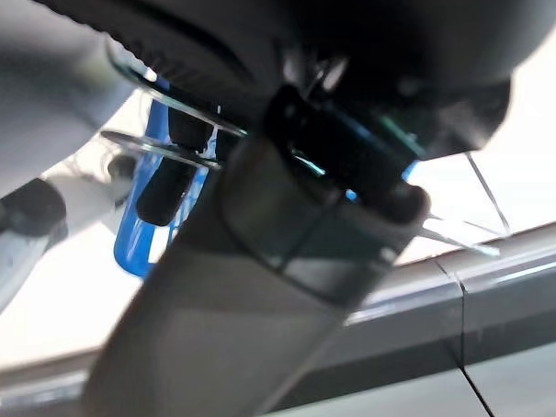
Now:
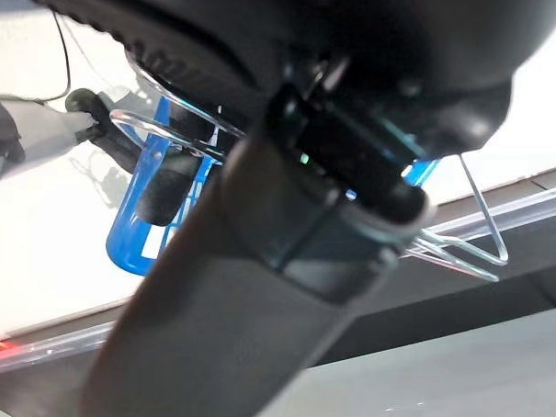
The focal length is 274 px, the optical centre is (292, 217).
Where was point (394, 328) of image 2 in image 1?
[319, 383]
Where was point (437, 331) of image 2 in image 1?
[358, 385]
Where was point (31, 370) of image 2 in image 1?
out of view
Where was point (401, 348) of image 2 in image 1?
[326, 400]
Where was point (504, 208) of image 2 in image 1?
[404, 288]
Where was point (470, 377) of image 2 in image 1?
out of view
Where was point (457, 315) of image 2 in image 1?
[373, 373]
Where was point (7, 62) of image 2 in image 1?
out of view
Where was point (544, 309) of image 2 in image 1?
[449, 369]
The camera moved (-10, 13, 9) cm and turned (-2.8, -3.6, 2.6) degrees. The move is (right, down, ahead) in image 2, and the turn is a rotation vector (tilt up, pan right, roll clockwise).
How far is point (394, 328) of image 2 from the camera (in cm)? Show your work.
Same point in image 1: (319, 383)
Lens distortion: small
Corrected for the turn = (319, 383) rotated by (2.8, 3.6, -2.6) degrees = (343, 365)
Disparity in x = 343 - 394 = -51 px
Pixels from centre = 343 - 292 = 51 px
Depth = (focal length × move right - pixels from centre × move ahead) / disparity = (274 × (-10) - 51 × 9) / (-51) = (-2740 - 459) / (-51) = -3199 / (-51) = 62.7 cm
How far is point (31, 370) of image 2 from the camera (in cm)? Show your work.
Same point in image 1: out of view, so can't triangulate
Estimated depth ≈ 66.7 cm
